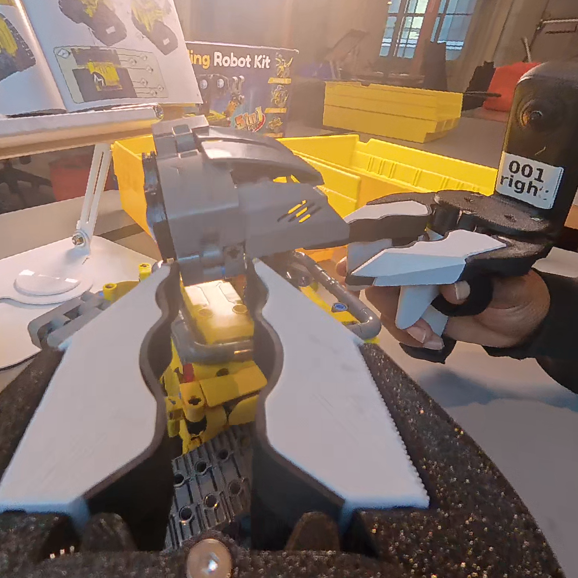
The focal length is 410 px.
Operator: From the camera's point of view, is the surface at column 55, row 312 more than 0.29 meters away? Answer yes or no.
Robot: no
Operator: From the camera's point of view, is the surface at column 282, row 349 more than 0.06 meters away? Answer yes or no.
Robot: yes
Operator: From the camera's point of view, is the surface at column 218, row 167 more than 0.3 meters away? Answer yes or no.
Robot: no
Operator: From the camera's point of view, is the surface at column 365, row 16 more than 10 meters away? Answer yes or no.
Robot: no
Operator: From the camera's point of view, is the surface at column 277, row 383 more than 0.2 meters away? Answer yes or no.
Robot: no
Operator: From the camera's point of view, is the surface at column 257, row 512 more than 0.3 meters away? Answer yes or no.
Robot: no
